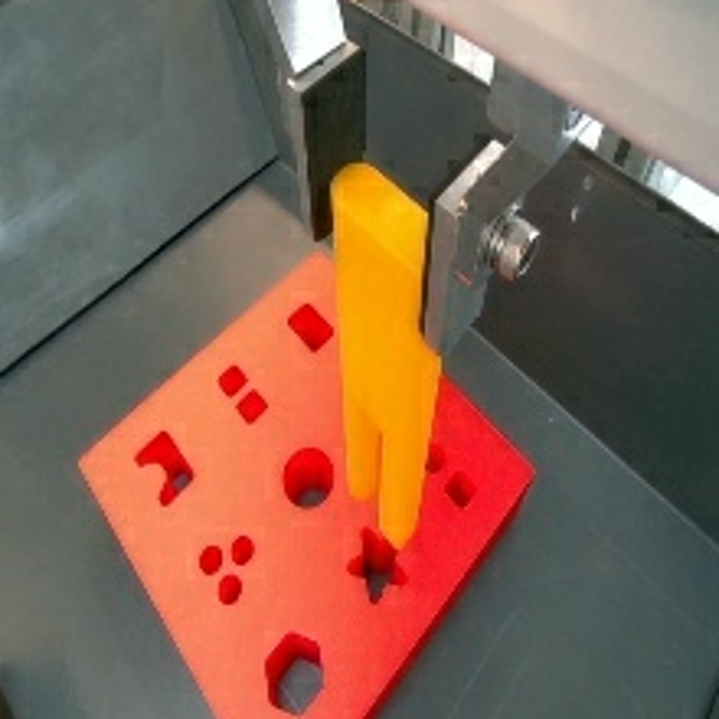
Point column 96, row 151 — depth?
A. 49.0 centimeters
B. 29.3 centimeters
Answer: A
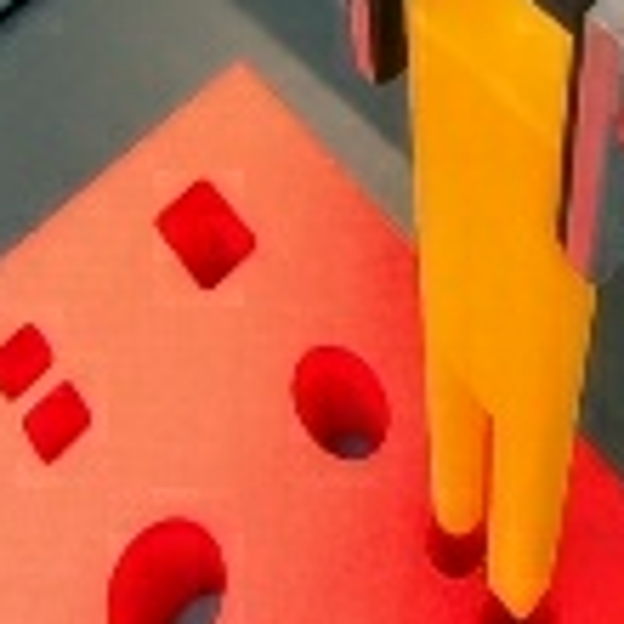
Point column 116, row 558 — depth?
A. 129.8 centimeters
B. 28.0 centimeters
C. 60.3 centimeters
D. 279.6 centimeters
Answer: B
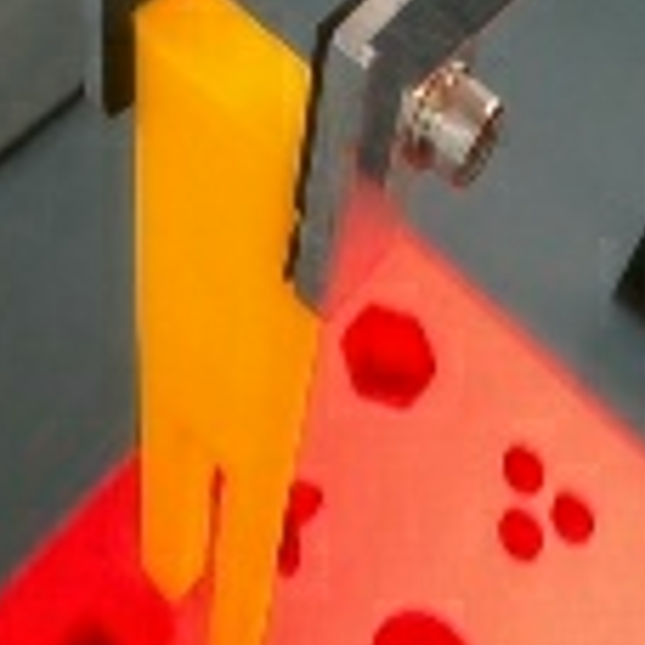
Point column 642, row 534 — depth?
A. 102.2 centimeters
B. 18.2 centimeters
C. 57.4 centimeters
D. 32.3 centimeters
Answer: D
